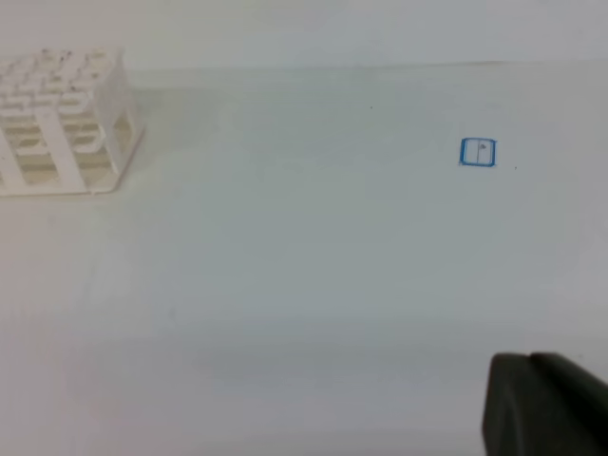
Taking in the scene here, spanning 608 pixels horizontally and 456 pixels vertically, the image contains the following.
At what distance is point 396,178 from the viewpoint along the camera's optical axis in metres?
0.479

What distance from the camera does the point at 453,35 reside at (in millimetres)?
609

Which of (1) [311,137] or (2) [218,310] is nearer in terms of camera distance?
(2) [218,310]

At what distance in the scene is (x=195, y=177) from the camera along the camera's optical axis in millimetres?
488

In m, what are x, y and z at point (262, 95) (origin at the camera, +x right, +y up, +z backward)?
(-0.032, 0.152, -0.590)

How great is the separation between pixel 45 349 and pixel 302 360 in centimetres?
15.8

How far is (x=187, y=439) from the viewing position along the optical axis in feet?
1.015

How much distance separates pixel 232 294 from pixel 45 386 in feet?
0.407

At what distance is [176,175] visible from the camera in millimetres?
491

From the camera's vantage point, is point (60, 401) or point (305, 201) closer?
point (60, 401)

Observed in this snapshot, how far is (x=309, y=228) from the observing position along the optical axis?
43.5 centimetres

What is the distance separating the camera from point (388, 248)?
41.6cm

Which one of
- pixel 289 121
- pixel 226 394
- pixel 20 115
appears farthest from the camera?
pixel 289 121

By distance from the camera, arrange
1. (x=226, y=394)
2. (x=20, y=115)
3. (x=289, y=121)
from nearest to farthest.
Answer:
(x=226, y=394), (x=20, y=115), (x=289, y=121)

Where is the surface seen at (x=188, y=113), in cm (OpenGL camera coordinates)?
(-10.3, 12.8, -56.6)

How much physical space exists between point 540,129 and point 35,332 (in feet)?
1.455

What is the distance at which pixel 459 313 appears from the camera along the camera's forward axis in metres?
0.369

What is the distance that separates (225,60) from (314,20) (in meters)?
0.105

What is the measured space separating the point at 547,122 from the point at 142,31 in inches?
16.30

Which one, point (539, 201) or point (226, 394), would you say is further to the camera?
point (539, 201)

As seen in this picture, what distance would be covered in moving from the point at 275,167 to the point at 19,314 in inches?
9.03

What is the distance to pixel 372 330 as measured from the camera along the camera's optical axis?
0.361 m

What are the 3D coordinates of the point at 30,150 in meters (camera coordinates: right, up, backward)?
(-0.207, 0.074, -0.459)
